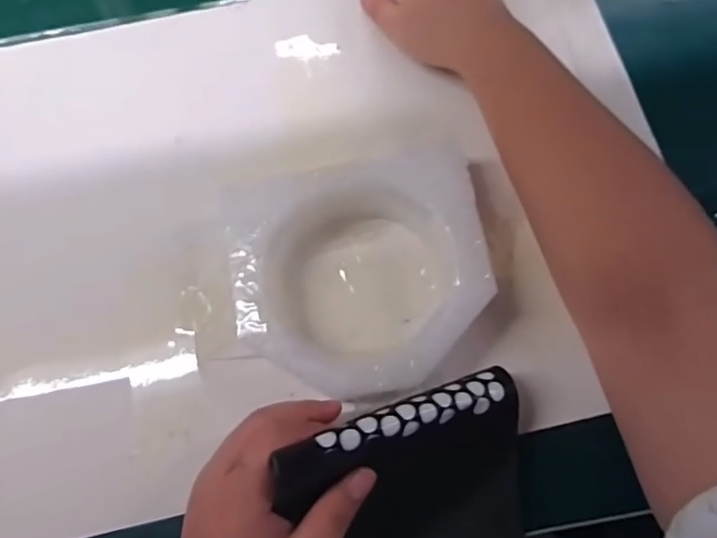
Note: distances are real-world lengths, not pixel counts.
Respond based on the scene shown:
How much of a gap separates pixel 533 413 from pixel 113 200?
0.307 m

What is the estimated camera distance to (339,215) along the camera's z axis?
0.347 m

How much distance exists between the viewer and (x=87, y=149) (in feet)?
1.285

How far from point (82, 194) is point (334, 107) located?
0.606 feet

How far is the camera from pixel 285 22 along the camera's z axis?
41.8cm

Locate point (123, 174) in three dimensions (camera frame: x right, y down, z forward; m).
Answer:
(-0.164, -0.066, 0.387)

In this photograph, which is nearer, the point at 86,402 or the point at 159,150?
the point at 86,402

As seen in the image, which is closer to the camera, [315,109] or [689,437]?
[689,437]

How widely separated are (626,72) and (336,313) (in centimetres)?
26.3

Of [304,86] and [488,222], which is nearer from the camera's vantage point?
[488,222]

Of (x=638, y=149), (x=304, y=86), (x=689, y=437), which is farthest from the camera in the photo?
(x=304, y=86)

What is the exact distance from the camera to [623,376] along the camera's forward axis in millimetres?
287

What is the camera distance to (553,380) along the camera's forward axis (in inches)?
12.76

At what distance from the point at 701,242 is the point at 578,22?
0.667 feet

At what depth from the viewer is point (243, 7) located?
42.4cm

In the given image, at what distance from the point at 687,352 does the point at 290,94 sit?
0.295 m

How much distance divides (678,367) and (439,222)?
14.2 centimetres

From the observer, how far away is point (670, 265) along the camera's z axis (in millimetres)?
279

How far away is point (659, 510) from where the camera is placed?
267mm

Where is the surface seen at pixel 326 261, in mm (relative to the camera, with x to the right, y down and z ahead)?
(-20, -4, 353)

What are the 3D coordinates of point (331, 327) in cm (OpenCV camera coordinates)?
(-1.7, 3.6, 34.3)

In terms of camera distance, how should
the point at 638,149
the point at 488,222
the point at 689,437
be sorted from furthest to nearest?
the point at 488,222 → the point at 638,149 → the point at 689,437

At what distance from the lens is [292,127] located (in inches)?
15.44
